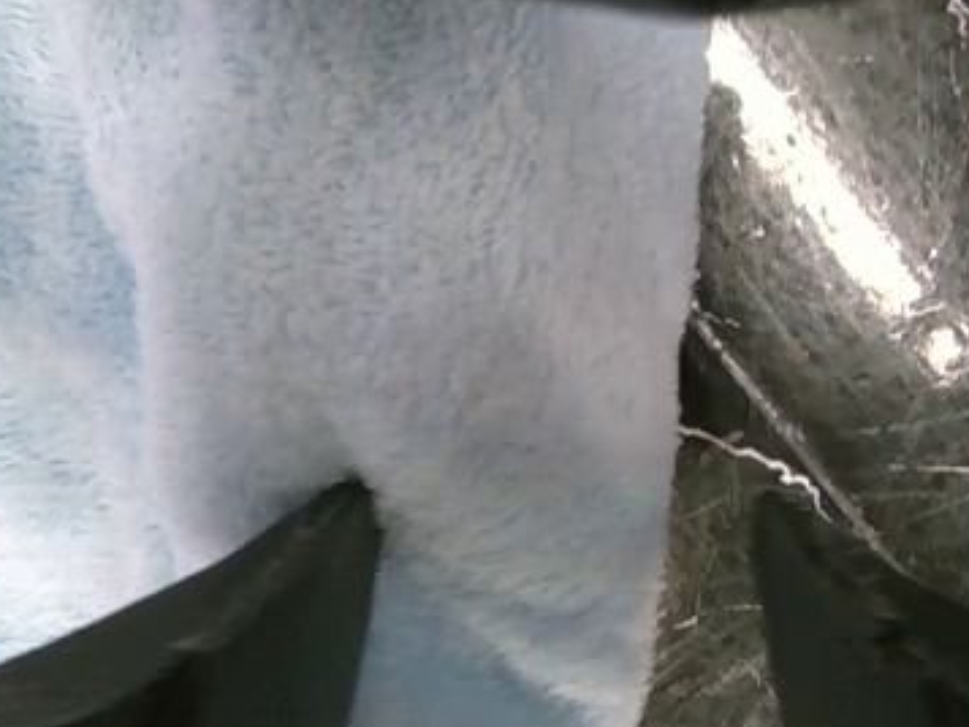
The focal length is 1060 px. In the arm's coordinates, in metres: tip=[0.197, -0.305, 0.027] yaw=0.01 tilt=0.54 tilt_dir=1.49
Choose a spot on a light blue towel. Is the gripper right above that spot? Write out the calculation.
Light blue towel: at (96, 261)
Spot straight below the gripper: (560, 523)
Gap right in the picture: about -0.062 m
Gap up in the picture: about 0.037 m
Picture right, in the arm's axes = (cos(yaw), sin(yaw)) = (cos(0.01), sin(0.01)) = (1.000, 0.010)
Picture up, in the arm's axes = (-sin(yaw), cos(yaw)) = (-0.010, 1.000)
Move = gap right * picture right + gap up * picture up = -0.062 * (1.000, 0.010) + 0.037 * (-0.010, 1.000) = (-0.062, 0.036) m
New position = tip + move = (0.197, -0.305) + (-0.062, 0.036) = (0.135, -0.269) m
Distance to move = sqrt((-0.062)^2 + 0.036^2) = 0.072 m
Lined up (within 0.02 m)? 0.072 >= 0.02, so no
